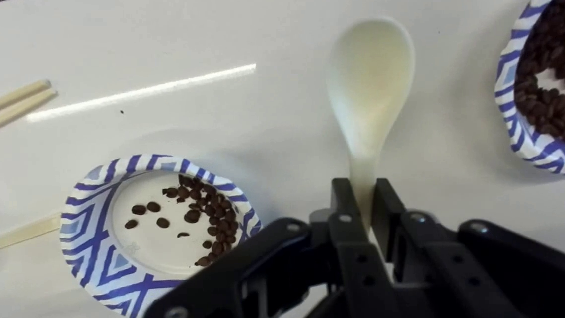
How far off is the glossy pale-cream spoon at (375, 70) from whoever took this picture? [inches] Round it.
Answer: About 6 in.
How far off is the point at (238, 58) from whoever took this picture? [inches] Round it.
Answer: About 10 in.
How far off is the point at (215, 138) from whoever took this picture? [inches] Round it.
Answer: About 11 in.
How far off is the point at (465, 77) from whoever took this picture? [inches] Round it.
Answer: About 10 in.
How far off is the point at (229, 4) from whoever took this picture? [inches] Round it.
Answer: About 9 in.
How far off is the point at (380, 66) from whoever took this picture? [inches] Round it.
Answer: About 6 in.
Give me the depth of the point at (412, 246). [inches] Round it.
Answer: About 4 in.
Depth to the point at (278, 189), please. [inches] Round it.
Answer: About 11 in.
